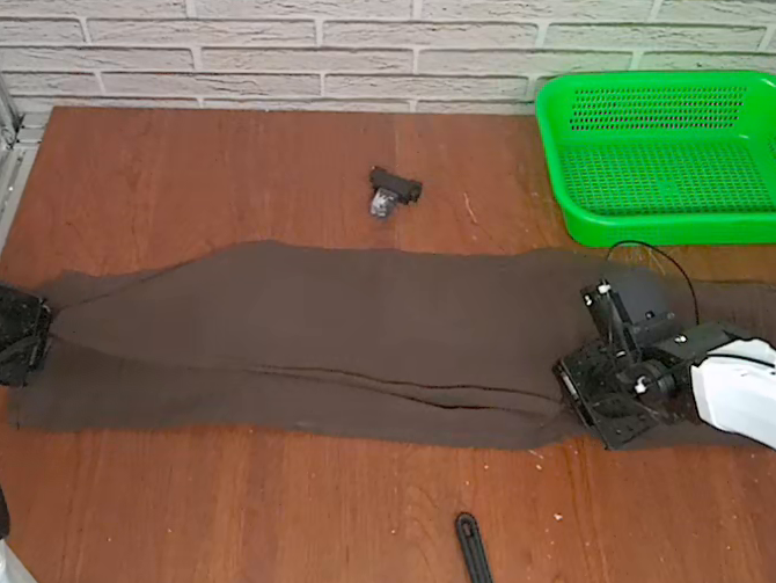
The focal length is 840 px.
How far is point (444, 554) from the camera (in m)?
0.854
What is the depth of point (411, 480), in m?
0.904
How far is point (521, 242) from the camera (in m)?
1.113
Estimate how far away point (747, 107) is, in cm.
121.7
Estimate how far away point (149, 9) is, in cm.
113.8
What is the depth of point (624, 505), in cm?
89.0
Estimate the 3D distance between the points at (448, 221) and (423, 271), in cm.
9.1
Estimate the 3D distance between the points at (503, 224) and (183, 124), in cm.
49.0
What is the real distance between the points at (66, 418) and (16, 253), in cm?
27.7
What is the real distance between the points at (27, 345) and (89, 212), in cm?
30.0
